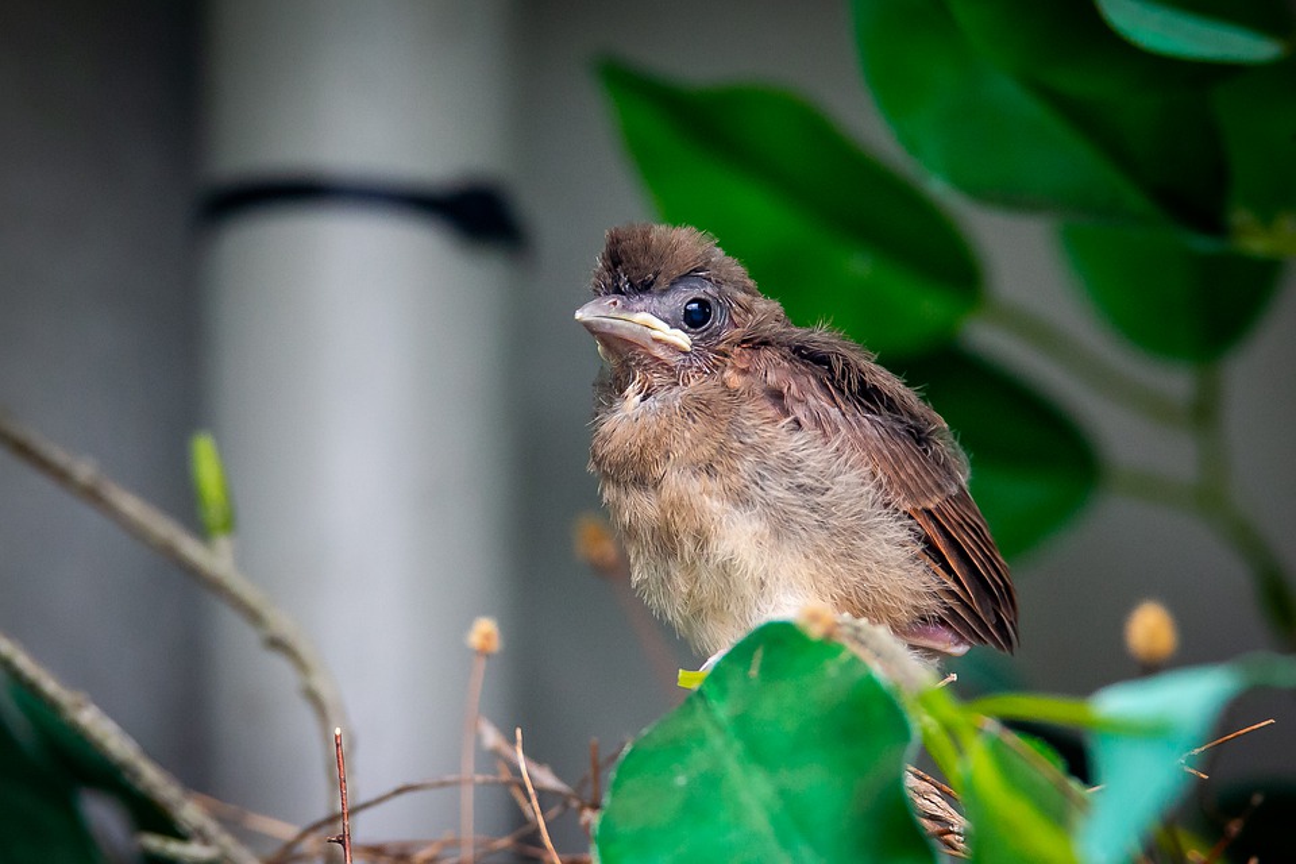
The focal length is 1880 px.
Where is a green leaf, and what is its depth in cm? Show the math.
Location: (799, 208)
Endpoints: (600, 73), (964, 316)
Size in the image = sqrt((964 - 600)^2 + (316 - 73)^2) = 438 px
Actual size ≈ 7.5 cm
Distance from the camera = focal length * actual size / size in the image = 1880 * 7.5 / 438 = 32.2 cm
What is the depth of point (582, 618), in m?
0.477
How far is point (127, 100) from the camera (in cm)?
44.2
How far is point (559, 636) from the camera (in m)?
0.478
